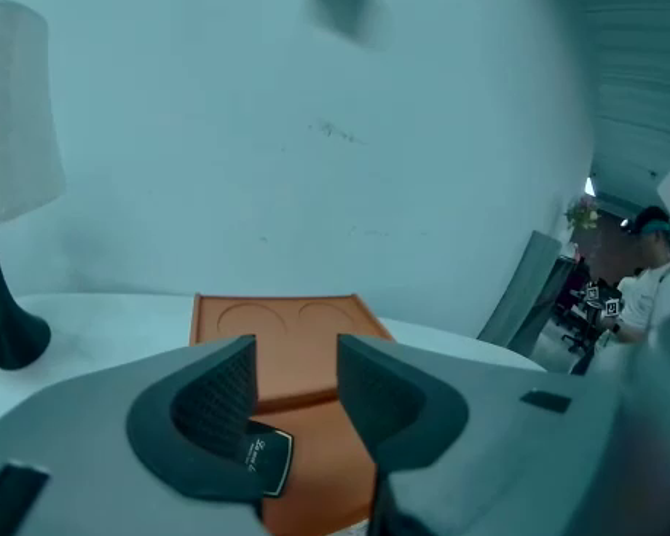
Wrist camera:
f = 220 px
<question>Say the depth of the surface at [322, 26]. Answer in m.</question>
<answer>about 0.200 meters</answer>
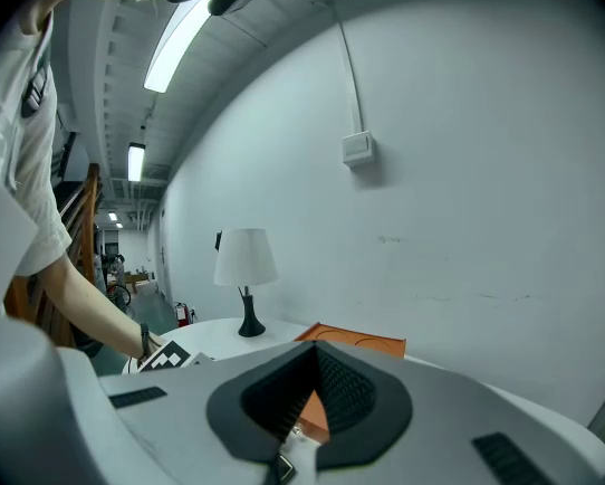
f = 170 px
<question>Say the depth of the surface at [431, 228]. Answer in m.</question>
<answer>about 0.351 meters</answer>
